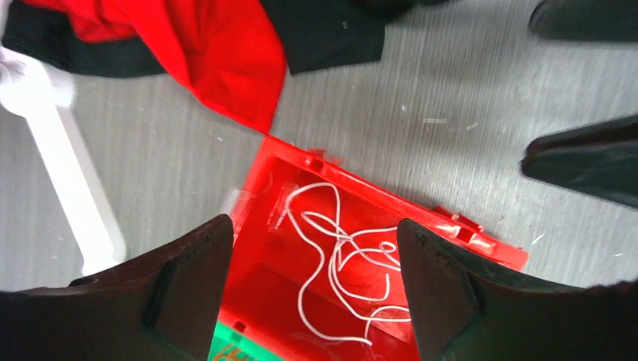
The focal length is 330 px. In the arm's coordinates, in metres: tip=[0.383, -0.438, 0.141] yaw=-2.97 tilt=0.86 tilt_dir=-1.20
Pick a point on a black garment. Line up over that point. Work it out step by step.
Black garment: at (41, 37)
Going straight down, the gripper lands at: (346, 199)
Offset right in the image: about -0.255 m
Offset up in the image: about 0.134 m
Image right, in the arm's axes = (cos(yaw), sin(yaw)) = (cos(-2.97), sin(-2.97)) = (-0.985, -0.171)
Image up, in the arm's axes = (-sin(yaw), cos(yaw)) = (0.171, -0.985)
Move = offset right * image right + offset up * image up = -0.255 * (-0.985, -0.171) + 0.134 * (0.171, -0.985) = (0.274, -0.088) m
Goal = tip + move = (0.383, -0.438) + (0.274, -0.088) = (0.657, -0.526) m
Distance to move = sqrt(0.274^2 + (-0.088)^2) = 0.288 m
Already lined up (within 0.02 m)? 0.288 >= 0.02, so no
